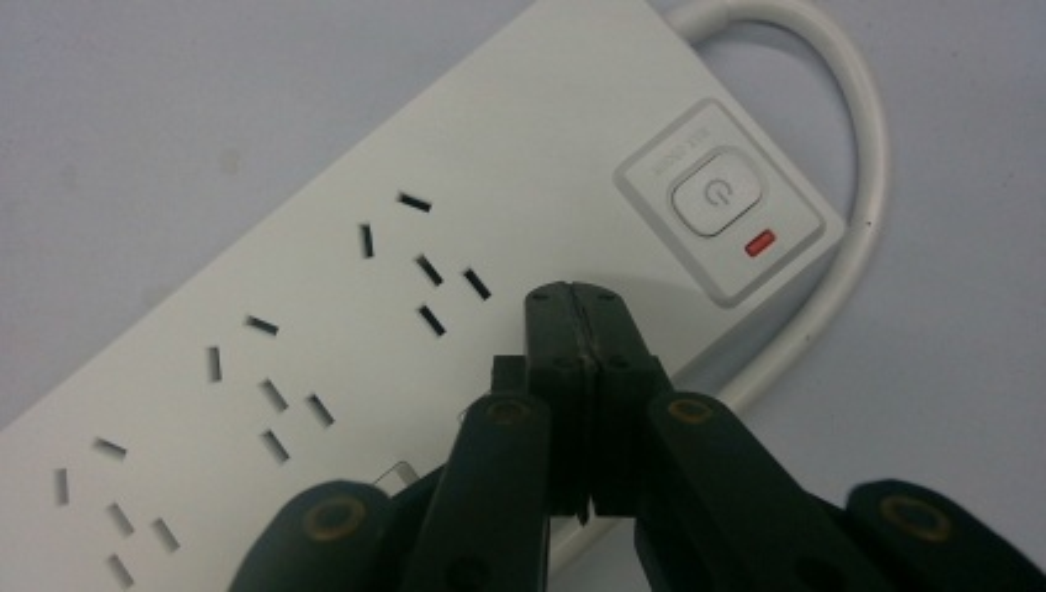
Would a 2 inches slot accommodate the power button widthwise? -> Yes.
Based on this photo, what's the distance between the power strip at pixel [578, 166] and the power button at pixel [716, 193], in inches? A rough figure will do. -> 1 inch.
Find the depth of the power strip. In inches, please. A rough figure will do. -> 5 inches.
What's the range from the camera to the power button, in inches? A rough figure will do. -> 4 inches.
